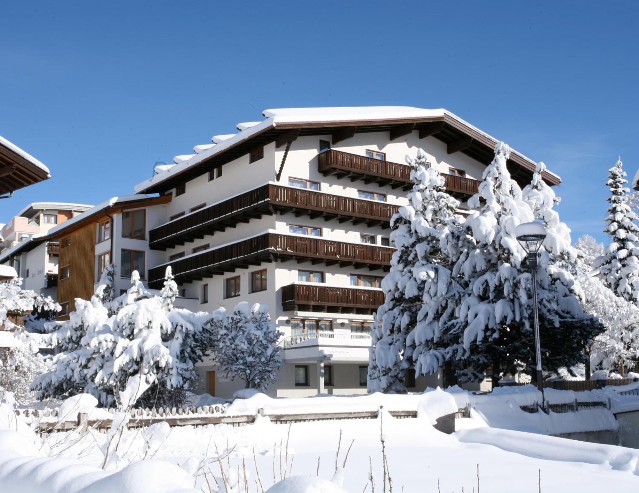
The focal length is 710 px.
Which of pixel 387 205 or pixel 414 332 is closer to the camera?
pixel 414 332

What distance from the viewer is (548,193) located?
2947 centimetres

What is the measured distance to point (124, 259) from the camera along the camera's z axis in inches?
1715

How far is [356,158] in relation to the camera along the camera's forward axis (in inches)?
1575

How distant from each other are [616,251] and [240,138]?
83.5 ft

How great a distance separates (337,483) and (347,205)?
35610 mm

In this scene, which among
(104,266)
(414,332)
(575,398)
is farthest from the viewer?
(104,266)

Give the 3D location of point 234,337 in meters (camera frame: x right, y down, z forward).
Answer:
(-3.47, 3.71, 29.05)

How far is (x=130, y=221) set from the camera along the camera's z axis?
4450 centimetres

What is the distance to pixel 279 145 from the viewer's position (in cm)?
3847

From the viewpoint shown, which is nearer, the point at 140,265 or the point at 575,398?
the point at 575,398

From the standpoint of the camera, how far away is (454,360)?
89.2ft

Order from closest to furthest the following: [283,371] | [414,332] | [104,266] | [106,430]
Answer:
[106,430] < [414,332] < [283,371] < [104,266]

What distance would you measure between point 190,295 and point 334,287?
34.0 feet

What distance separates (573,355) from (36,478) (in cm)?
2616

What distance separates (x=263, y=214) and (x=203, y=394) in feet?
36.7

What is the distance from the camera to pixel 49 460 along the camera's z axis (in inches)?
137

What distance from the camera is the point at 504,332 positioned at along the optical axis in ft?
89.1

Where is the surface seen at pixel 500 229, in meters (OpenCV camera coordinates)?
(6.77, -0.62, 26.73)

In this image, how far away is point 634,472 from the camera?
507 inches

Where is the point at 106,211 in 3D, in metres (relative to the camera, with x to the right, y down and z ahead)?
(-12.84, -2.12, 43.00)

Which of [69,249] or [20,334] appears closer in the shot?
[20,334]

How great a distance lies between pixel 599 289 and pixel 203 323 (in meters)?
22.0
